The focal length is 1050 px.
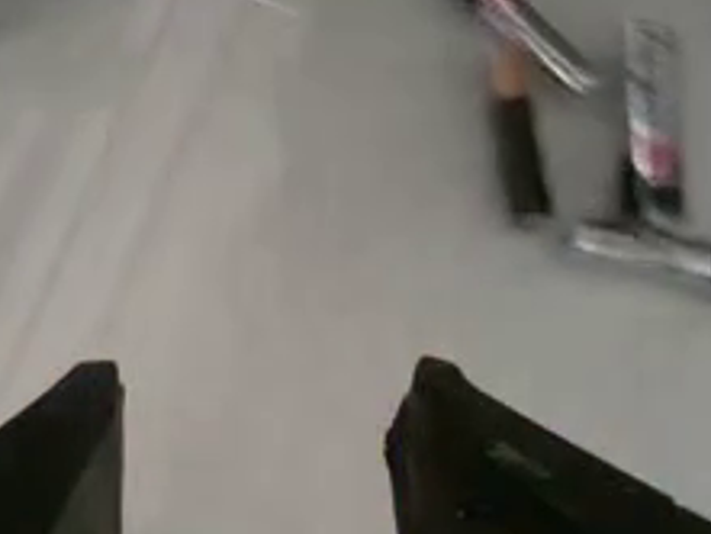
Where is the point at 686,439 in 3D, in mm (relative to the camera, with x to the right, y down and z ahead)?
(69, 37, 246)

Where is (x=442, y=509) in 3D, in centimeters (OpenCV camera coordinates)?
(0.7, 2.0, 8.8)

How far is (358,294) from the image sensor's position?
0.24 meters

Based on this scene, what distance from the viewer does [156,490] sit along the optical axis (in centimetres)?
22.1

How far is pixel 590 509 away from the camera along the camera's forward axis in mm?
77

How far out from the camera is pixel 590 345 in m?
0.25

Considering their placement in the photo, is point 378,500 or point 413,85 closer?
point 378,500

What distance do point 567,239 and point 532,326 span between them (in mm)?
22

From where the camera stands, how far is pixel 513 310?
0.25 m

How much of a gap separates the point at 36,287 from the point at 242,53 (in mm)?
78

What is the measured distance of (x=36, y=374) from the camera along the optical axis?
224 millimetres

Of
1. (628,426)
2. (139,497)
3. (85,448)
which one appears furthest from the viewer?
(628,426)

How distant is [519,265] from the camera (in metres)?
0.25

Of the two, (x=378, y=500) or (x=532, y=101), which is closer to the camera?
(x=378, y=500)

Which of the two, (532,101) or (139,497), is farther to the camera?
(532,101)

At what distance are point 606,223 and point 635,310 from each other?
0.81 inches

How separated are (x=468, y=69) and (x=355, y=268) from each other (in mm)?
60

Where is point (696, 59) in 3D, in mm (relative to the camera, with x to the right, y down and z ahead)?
(81, -51, 277)

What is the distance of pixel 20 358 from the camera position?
0.22 metres

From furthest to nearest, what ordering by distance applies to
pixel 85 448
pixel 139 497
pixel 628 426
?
pixel 628 426 > pixel 139 497 > pixel 85 448

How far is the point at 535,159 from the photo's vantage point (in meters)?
0.25

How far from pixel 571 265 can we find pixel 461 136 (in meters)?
0.04

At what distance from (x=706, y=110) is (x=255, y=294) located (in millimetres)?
119
